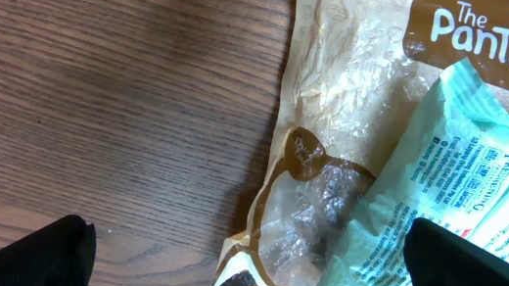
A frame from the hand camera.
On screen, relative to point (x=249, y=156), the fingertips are lower.
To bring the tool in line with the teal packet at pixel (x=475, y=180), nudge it right.
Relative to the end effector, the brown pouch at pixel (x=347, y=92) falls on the right.
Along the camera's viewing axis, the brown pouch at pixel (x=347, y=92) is 4.8 in out.
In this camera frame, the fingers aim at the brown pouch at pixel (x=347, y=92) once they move up.
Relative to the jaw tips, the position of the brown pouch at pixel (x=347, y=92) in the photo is higher.
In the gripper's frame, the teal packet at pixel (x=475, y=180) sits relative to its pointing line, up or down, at 0.6 in up.
